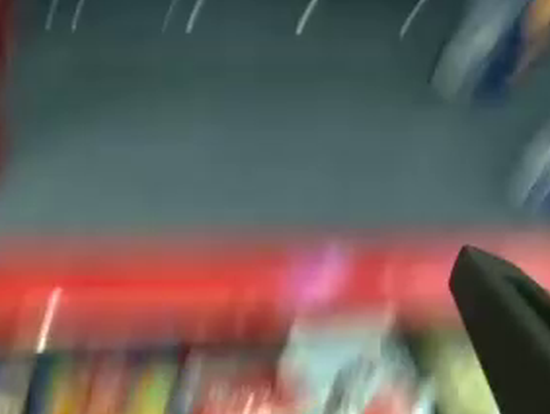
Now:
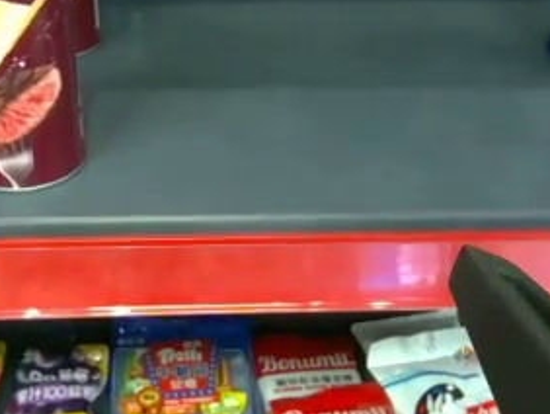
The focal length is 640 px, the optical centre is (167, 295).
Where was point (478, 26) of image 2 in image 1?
[372, 55]
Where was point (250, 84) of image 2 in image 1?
[164, 108]
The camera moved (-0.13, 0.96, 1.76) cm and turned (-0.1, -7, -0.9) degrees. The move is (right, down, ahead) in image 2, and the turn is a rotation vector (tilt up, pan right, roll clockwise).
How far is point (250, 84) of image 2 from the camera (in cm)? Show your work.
Match in image 1: (164, 108)
Lens distortion: small
Without the rotation = (164, 108) rotated by (0.1, 7, 0.9) degrees = (246, 106)
Shift in y = 106 - 84 = 22 px
Pixels from centre = 106 - 295 = -189 px
Depth = (focal length × move down - pixels from centre × move ahead) / shift = (640 × 0.96 - (-189) × 1.76) / 22 = (614.4 - (-332.64)) / 22 = 947.04 / 22 = 43.0 cm
